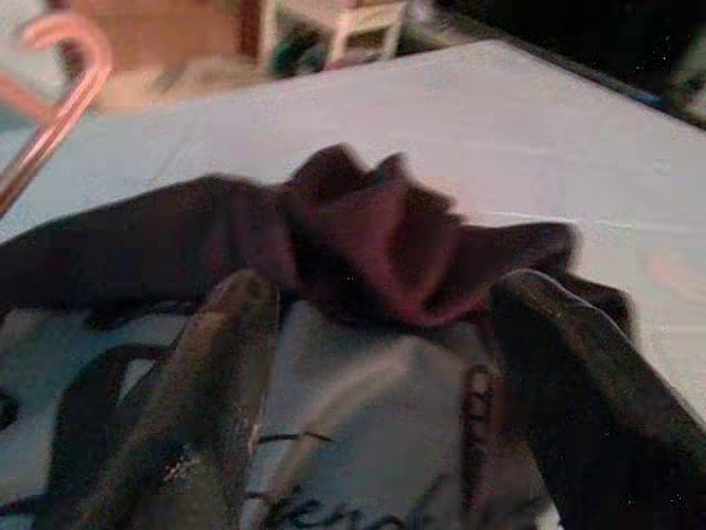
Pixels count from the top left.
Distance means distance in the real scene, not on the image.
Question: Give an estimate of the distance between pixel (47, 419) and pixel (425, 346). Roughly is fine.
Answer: ~122 mm

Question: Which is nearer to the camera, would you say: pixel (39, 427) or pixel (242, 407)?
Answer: pixel (242, 407)

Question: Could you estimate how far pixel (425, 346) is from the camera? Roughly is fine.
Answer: ~145 mm

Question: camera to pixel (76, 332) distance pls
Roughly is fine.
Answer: ~161 mm

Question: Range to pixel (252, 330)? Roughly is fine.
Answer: ~81 mm

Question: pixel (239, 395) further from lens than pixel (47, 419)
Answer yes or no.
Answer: no

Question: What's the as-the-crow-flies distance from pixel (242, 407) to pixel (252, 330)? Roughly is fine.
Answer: ~14 mm

